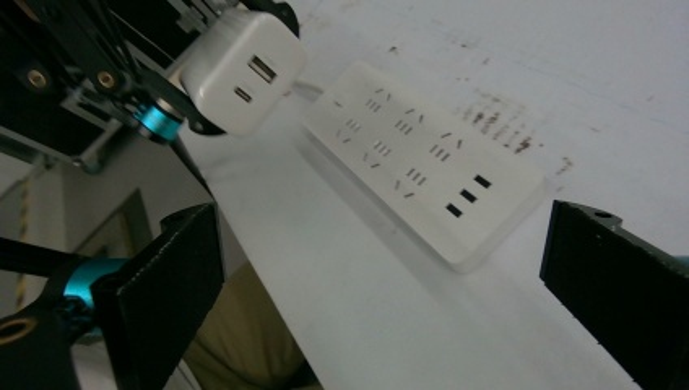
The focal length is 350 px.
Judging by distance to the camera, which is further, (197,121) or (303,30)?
(303,30)

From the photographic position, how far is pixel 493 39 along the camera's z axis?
32.3 cm

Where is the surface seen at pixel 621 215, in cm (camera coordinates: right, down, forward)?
(17.6, 1.3, 22.2)

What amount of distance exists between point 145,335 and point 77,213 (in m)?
2.141

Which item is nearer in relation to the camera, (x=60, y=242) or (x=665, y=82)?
(x=665, y=82)

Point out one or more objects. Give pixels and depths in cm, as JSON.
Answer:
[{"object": "strip", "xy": [423, 163], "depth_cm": 27.0}, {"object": "charger", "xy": [246, 69], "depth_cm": 13.6}]

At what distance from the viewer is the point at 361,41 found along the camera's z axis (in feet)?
1.324

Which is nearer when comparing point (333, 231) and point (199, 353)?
point (333, 231)

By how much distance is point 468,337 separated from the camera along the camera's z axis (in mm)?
233

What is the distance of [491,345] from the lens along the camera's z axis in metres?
0.226

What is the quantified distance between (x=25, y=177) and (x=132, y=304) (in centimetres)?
297.1

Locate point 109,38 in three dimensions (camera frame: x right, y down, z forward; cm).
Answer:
(-8.7, -5.8, 13.1)

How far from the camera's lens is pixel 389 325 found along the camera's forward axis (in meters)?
0.260

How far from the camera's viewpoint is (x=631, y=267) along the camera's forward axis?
7.1cm

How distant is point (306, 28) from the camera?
1.519 ft

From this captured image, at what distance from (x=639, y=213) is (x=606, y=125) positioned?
0.067m

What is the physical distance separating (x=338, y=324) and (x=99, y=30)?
23.6 cm

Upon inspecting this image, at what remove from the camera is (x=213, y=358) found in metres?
0.449
